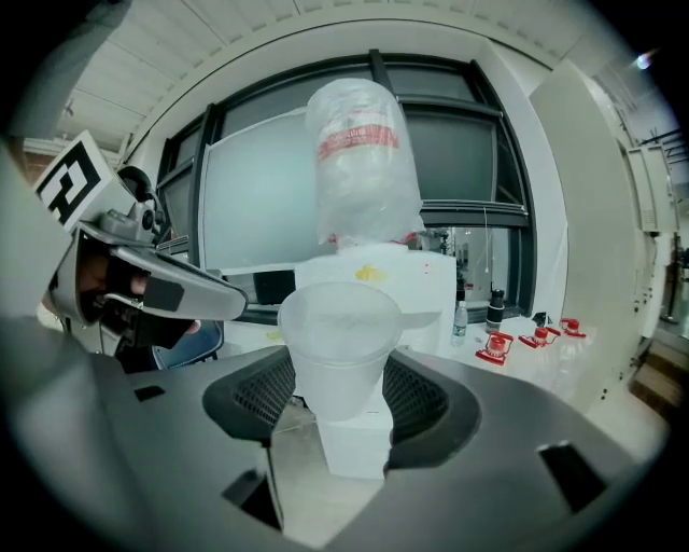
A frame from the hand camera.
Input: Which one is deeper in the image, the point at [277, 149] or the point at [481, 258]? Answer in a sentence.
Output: I think the point at [481, 258].
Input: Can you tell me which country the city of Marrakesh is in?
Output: Morocco
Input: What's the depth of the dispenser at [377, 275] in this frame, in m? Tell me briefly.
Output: Roughly 0.273 meters from the viewpoint.
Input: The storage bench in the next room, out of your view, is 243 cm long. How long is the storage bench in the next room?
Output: The storage bench is 243 cm long.
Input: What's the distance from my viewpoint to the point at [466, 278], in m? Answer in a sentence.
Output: It's roughly 1.270 meters from the lens.
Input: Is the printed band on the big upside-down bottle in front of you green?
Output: No, the printed band is red.
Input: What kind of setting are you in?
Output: An indoor room
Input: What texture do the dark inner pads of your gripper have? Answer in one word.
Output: Mesh
